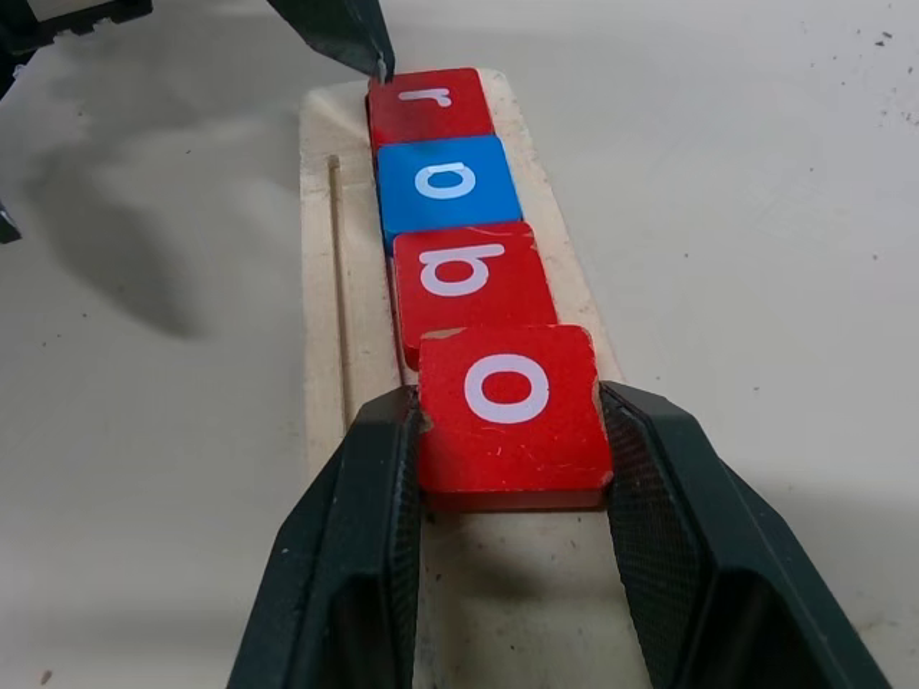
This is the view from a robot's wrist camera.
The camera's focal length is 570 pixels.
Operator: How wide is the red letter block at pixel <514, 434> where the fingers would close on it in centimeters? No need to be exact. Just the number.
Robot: 3
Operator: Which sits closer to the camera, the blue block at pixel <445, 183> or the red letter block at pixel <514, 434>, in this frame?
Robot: red letter block
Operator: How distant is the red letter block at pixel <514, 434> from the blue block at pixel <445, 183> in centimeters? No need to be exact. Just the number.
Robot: 6
